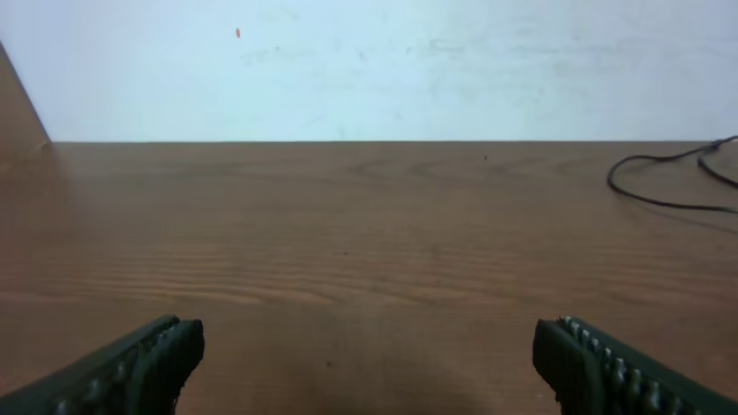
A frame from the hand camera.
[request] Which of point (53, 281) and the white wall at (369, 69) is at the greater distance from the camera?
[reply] It would be the white wall at (369, 69).
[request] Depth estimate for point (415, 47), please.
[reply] It's roughly 54.3 cm from the lens.
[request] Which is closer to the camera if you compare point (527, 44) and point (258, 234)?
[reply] That's point (258, 234).
